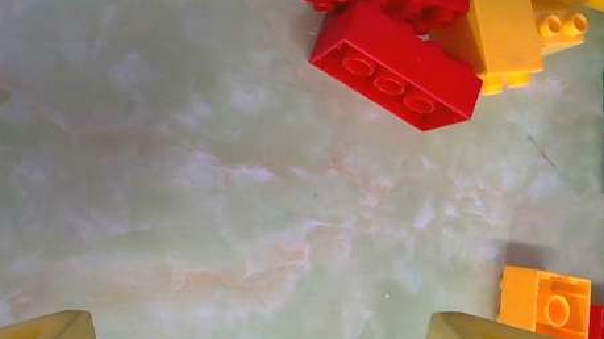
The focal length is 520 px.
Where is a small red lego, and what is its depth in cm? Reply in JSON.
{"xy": [366, 49], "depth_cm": 19.6}
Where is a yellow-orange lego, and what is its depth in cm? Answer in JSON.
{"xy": [545, 302], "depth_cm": 22.3}
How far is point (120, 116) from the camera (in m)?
0.195
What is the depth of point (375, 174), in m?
0.227
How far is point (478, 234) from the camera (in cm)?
24.0
